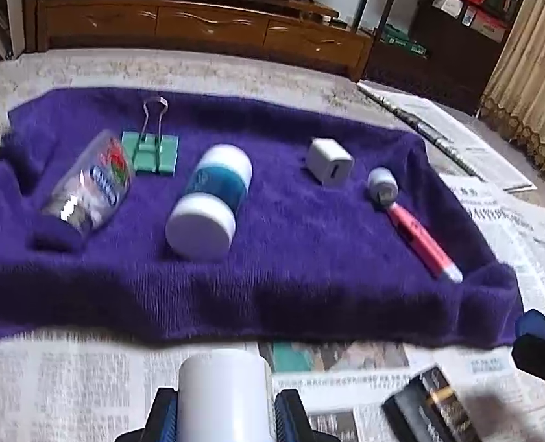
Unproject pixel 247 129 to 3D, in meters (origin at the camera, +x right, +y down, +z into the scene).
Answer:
(-0.020, -0.080, 0.340)

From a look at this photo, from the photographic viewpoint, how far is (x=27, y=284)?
148 millimetres

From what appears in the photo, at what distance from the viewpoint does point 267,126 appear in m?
0.343

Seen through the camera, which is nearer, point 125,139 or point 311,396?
point 311,396

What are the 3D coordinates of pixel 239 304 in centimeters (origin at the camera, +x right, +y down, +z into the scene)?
(-1.5, 3.7, 17.5)

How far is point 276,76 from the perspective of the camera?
533mm

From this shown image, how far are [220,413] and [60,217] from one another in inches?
5.49

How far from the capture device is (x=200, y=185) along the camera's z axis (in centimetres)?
21.6

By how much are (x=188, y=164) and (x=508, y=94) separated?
2.818 metres

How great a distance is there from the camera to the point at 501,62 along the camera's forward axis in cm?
234.2

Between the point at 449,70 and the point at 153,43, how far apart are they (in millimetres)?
1846

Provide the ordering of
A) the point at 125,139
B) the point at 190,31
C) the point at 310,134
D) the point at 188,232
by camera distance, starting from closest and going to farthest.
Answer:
the point at 188,232 < the point at 125,139 < the point at 310,134 < the point at 190,31

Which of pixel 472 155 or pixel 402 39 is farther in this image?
pixel 402 39

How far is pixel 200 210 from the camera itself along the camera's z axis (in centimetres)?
19.9

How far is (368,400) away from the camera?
179 millimetres

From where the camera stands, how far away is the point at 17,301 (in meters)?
0.149

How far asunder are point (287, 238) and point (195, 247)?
2.56 inches

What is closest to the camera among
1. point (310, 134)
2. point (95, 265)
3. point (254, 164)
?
point (95, 265)

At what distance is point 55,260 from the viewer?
0.151m

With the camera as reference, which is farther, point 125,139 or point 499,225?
point 499,225

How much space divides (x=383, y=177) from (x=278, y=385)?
19.8cm

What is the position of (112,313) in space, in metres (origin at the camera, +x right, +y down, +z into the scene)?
(-0.070, 0.039, 0.161)

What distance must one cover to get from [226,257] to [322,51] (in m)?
2.100
